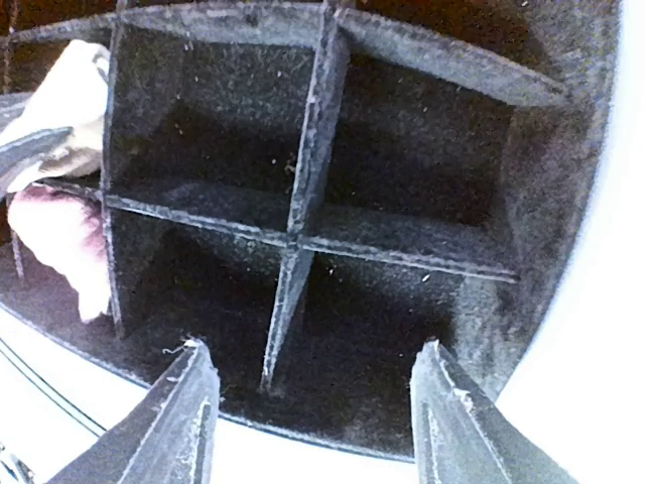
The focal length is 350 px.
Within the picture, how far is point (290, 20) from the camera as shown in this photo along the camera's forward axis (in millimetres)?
98

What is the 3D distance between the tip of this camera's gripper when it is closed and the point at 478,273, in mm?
61

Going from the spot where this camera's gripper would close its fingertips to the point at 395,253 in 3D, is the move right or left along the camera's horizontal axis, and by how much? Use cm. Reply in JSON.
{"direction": "right", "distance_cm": 2.5}

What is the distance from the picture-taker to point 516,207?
0.121 meters

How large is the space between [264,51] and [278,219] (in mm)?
81

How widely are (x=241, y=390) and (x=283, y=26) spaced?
0.144 meters

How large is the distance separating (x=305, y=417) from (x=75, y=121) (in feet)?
0.503

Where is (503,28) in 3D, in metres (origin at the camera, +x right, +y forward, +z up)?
(0.081, 0.112, 0.091)

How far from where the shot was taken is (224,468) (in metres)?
0.263

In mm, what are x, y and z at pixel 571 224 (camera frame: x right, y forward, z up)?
(77, 83, 6)

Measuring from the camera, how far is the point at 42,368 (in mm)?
286

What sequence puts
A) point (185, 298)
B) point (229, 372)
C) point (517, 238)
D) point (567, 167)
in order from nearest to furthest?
point (567, 167) < point (517, 238) < point (229, 372) < point (185, 298)

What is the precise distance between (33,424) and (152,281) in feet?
1.577

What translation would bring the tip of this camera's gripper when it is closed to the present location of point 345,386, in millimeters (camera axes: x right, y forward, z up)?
(13, 63, -33)

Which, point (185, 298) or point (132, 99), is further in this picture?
point (185, 298)

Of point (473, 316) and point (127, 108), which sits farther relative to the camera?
point (473, 316)

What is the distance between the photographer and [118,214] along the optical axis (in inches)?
5.17

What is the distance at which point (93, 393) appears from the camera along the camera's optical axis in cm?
27.1

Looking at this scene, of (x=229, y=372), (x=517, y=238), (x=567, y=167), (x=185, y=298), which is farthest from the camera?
(x=185, y=298)

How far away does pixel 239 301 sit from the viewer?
18.0 centimetres

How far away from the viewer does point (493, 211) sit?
0.460 ft

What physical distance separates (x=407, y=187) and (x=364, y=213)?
0.095 ft

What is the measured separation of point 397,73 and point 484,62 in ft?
0.160

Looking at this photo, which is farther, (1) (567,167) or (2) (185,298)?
(2) (185,298)

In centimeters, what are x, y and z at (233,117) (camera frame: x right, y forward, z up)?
(-3.7, 15.3, 5.9)

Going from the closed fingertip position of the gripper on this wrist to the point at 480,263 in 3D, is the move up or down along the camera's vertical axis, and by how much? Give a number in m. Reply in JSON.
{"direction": "up", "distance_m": 0.023}

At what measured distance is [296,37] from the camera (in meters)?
0.119
